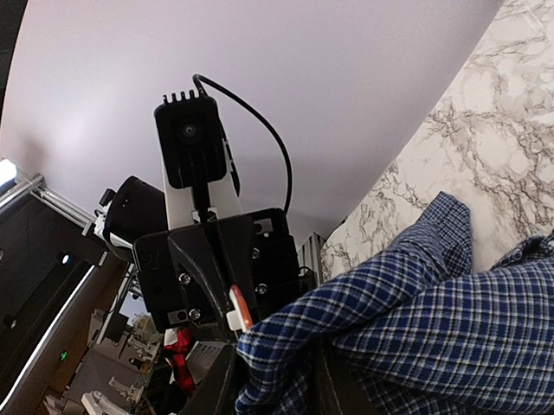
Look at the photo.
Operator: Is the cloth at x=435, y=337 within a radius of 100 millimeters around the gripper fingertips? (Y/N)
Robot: Y
